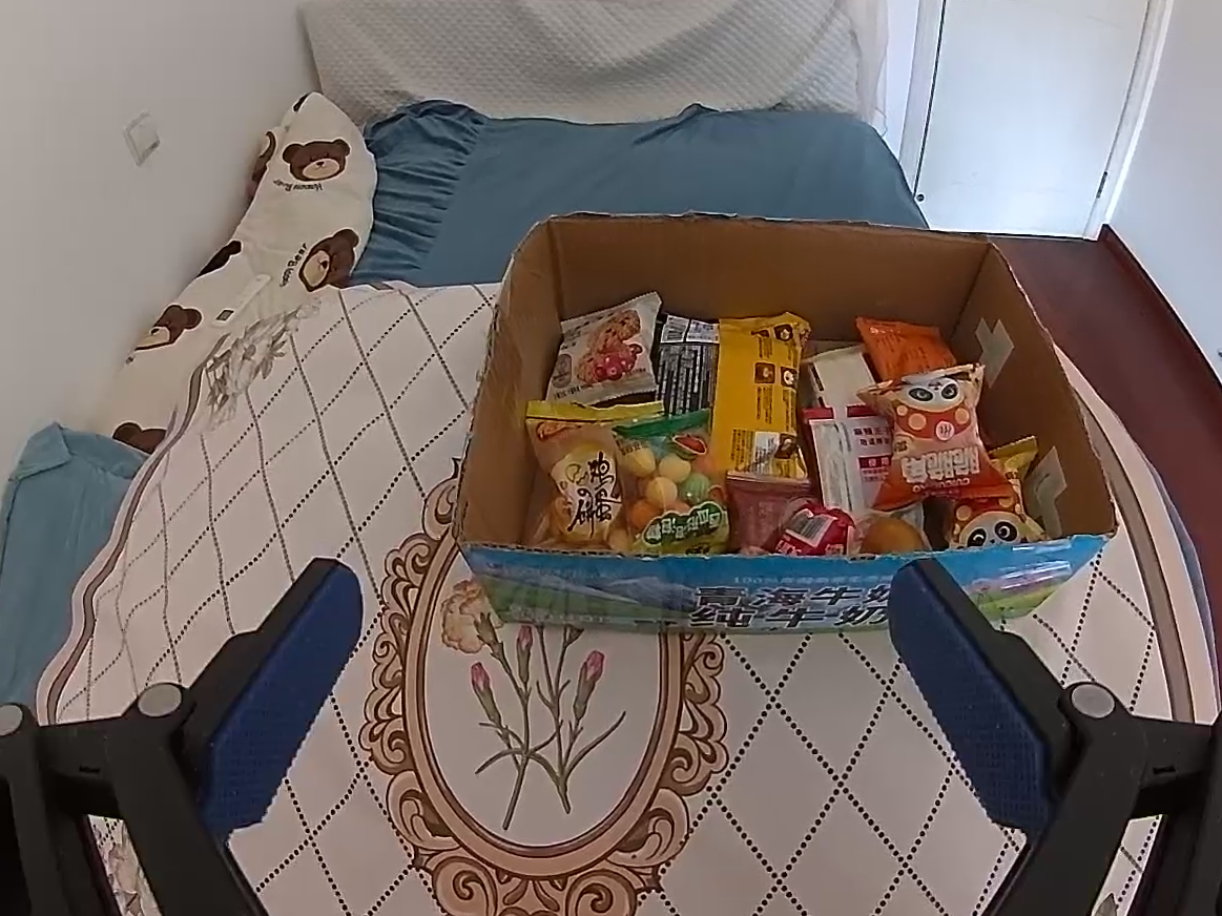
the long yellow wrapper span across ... 5.4 cm
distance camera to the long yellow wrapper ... 39.4 cm
